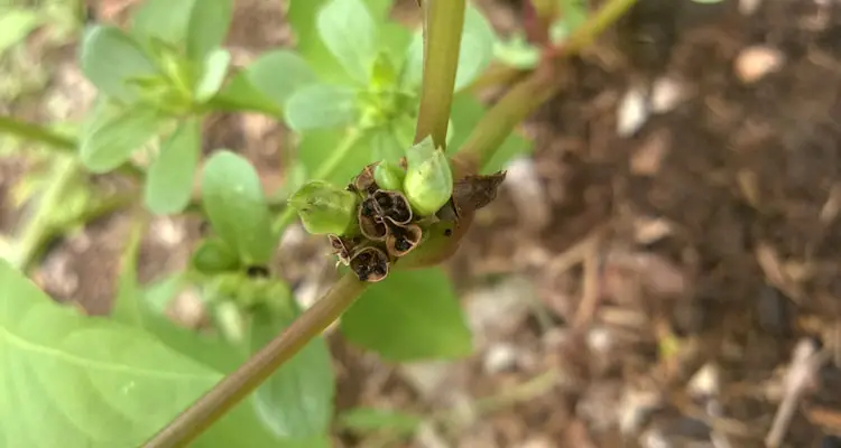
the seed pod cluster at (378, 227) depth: 0.113 metres
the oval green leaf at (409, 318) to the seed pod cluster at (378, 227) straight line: 0.062 metres
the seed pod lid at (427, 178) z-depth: 0.110 metres
